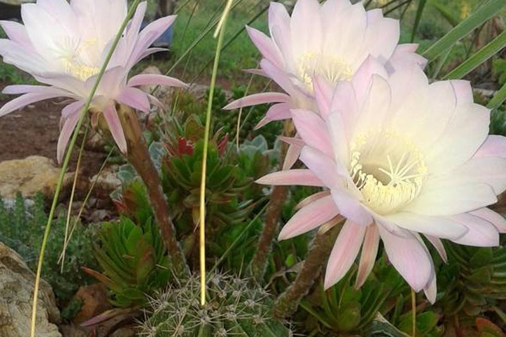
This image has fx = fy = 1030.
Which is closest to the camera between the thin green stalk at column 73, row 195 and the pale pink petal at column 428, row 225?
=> That would be the pale pink petal.
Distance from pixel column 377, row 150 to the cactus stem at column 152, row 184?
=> Close to 20.9 centimeters.
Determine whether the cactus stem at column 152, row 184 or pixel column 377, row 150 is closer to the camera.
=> It looks like pixel column 377, row 150 is nearer.
